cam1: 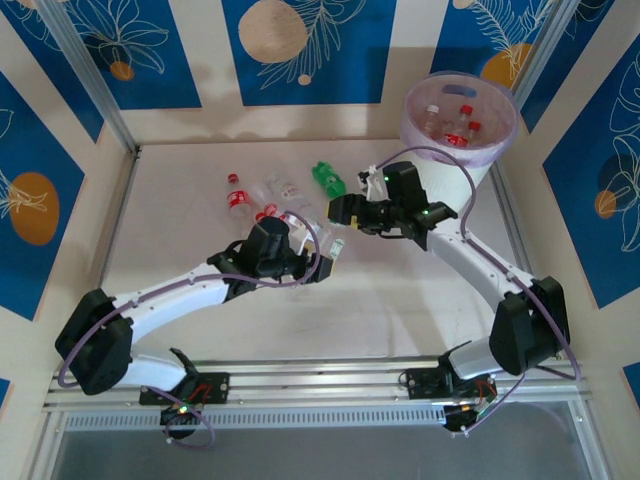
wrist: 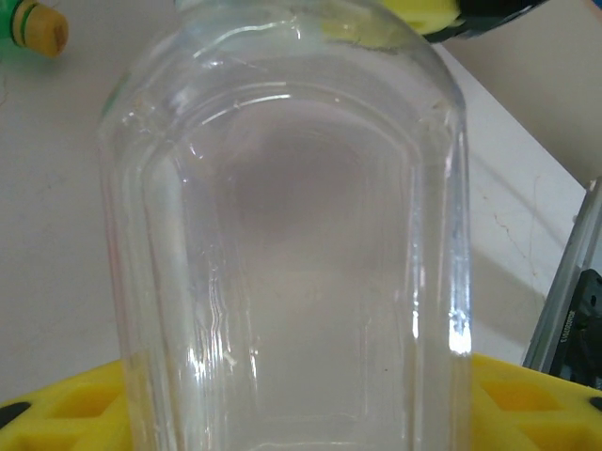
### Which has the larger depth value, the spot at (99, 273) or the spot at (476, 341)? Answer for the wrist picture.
spot at (476, 341)

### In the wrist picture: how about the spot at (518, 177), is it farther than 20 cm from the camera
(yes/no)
Yes.

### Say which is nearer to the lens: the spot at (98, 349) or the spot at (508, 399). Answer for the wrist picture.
spot at (508, 399)

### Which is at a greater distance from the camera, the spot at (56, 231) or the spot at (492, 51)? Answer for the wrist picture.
spot at (492, 51)

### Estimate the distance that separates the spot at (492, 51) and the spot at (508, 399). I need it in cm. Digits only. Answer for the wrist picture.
60.6

